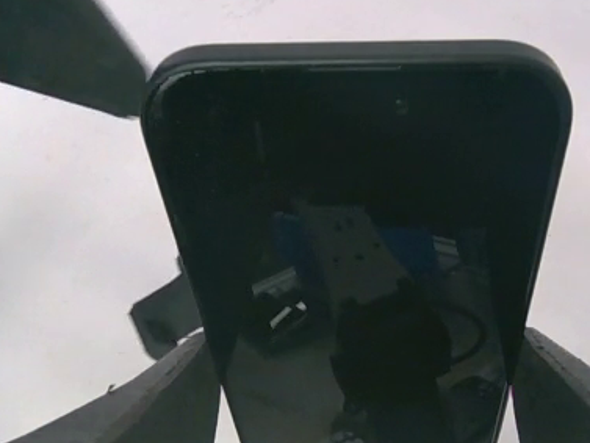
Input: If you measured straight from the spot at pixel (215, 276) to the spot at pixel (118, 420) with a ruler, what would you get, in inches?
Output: 1.5 inches
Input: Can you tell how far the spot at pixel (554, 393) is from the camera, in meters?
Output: 0.106 meters
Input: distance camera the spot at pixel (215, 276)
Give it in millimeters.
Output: 125 millimeters
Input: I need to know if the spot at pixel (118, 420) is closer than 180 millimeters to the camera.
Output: yes
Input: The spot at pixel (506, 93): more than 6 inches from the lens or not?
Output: no
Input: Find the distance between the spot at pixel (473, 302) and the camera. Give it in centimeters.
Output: 12.2 centimeters
